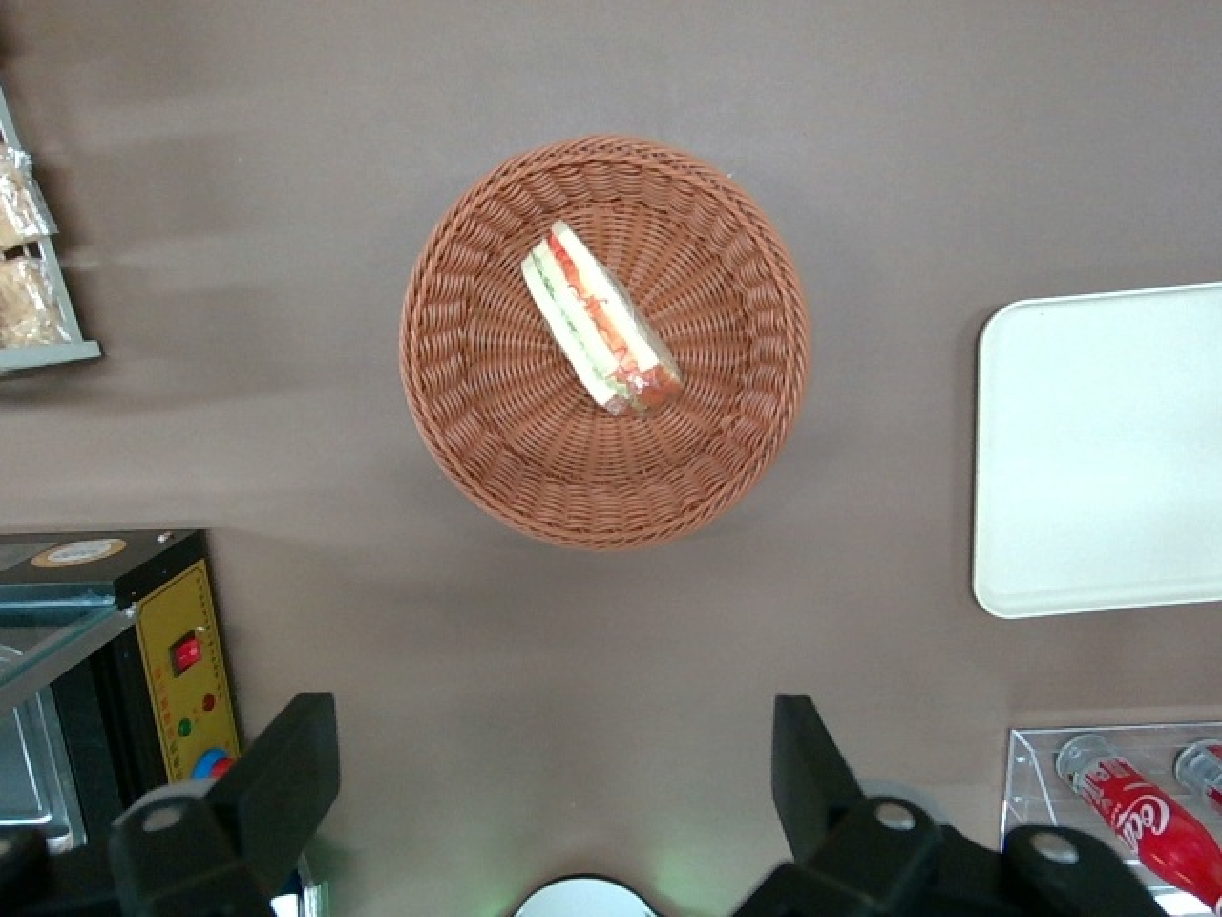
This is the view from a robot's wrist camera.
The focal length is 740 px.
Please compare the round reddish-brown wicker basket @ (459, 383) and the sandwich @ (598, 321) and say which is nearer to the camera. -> The sandwich.
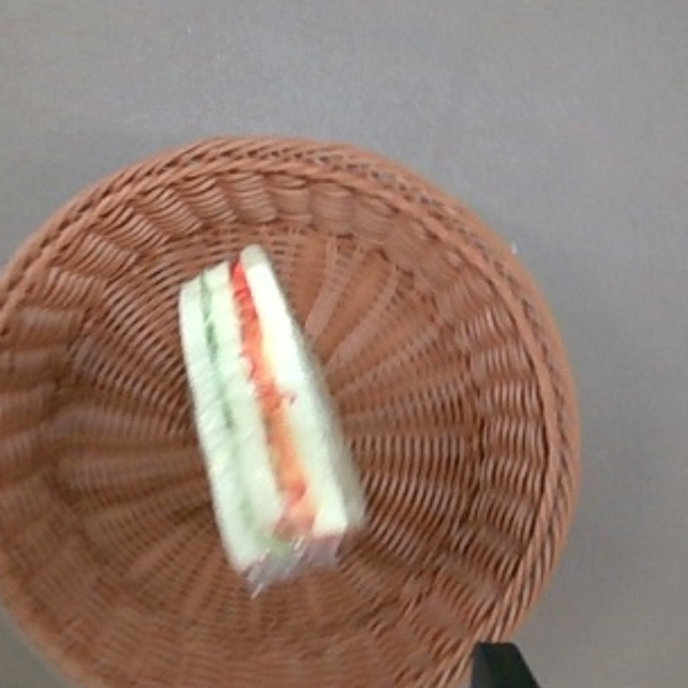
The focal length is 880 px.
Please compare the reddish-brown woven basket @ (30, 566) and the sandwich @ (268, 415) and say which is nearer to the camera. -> The sandwich.
